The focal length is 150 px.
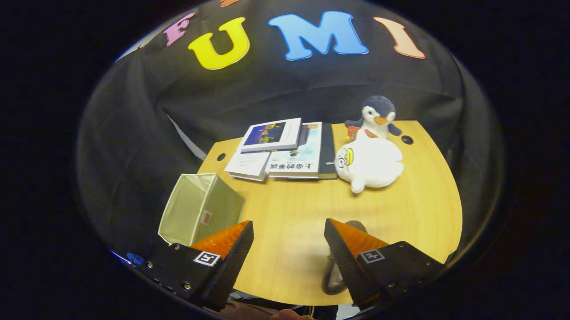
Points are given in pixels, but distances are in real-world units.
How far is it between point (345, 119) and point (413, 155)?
13.97 inches

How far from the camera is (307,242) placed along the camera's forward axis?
325mm

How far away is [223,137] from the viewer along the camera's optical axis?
0.83m

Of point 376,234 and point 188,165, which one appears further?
point 188,165

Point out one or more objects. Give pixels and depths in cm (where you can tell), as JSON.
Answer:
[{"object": "beige fabric storage box", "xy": [201, 209]}, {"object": "penguin plush", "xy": [377, 116], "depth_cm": 31.3}, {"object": "wooden table", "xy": [289, 209], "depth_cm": 40.8}, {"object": "shoe", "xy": [330, 278]}, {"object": "white plush seal", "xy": [369, 165], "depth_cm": 31.5}]

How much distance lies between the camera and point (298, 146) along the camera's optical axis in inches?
18.34

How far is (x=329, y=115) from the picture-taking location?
2.010ft

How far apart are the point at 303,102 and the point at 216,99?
1.464 feet

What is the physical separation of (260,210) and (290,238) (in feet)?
0.46

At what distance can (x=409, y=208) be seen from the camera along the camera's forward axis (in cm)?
27.7

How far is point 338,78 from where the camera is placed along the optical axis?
0.45 metres

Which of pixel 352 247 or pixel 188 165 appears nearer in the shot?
pixel 352 247

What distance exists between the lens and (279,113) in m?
0.65

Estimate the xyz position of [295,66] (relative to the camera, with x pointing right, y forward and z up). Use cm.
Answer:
(1.8, 44.5, 44.9)

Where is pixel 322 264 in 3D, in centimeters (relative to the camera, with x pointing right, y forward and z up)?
(7.8, 27.2, -27.7)

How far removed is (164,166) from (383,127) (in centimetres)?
115.1

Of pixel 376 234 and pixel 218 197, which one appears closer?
pixel 376 234

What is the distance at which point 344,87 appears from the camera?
479 millimetres
